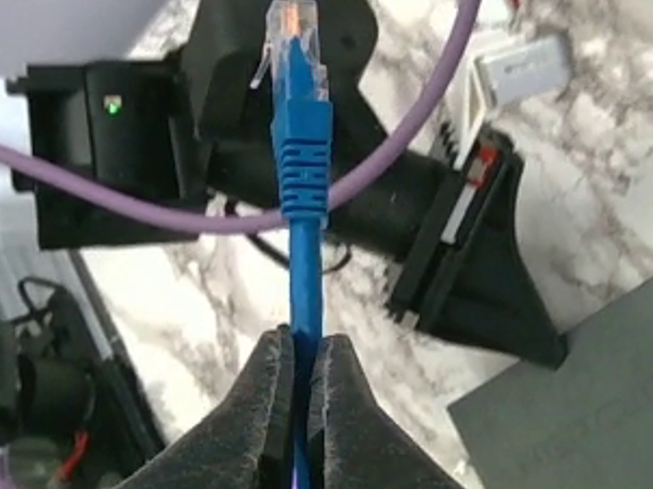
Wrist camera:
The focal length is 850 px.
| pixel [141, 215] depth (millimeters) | 343 |
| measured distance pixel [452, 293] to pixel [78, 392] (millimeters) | 353 |
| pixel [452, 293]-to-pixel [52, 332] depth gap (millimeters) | 309 |
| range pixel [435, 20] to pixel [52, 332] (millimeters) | 409 |
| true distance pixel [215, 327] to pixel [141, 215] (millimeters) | 296 |
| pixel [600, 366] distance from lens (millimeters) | 430 |
